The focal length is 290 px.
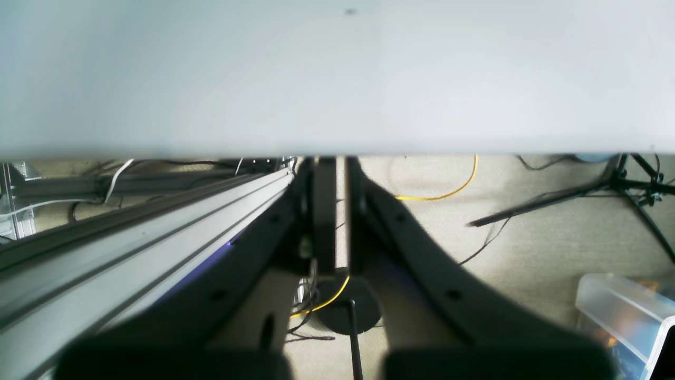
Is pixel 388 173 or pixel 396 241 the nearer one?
pixel 396 241

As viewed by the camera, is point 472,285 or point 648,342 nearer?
point 472,285

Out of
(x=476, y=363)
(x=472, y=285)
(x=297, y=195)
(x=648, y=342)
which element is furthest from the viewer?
(x=648, y=342)

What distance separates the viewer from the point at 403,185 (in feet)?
2.744

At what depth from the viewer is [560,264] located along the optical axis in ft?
2.763

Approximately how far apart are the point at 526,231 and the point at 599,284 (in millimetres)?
273

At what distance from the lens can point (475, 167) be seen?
0.823 meters

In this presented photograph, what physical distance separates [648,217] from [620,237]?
108 mm

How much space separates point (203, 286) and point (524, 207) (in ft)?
3.109

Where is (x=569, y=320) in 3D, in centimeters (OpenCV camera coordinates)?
(70.1, 39.3, 86.3)

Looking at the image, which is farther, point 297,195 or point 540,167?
point 540,167

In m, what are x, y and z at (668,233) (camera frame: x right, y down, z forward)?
(0.987, 0.127, 0.841)

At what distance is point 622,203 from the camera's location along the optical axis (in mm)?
820

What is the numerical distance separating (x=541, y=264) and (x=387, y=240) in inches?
38.89

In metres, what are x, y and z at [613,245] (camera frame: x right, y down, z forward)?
(0.805, 0.161, 0.832)

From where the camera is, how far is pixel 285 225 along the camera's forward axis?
0.082 metres

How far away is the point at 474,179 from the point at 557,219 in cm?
26.8

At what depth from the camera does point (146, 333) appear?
0.048 meters

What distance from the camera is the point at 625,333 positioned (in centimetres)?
74.5

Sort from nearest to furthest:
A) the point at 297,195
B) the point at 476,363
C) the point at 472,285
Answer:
the point at 476,363
the point at 472,285
the point at 297,195

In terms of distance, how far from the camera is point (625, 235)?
32.61 inches

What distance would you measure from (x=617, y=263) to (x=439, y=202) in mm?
558

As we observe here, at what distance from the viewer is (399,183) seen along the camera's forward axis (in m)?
0.837
